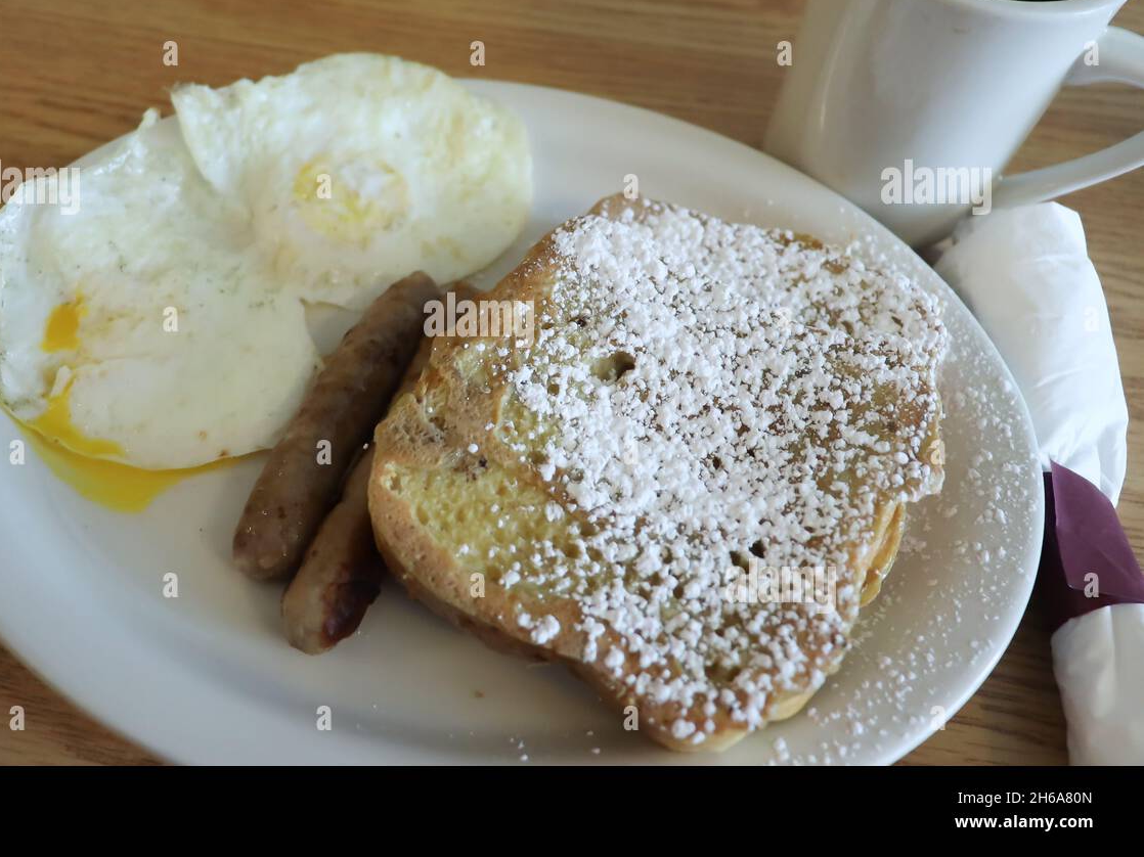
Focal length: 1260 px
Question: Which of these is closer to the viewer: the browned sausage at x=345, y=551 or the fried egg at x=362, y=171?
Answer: the browned sausage

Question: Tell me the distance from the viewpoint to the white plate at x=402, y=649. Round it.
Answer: 29 cm

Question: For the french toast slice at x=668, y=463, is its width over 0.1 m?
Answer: yes

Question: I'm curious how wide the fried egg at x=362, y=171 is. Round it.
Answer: 10 cm

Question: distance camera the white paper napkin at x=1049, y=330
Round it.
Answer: 33 cm

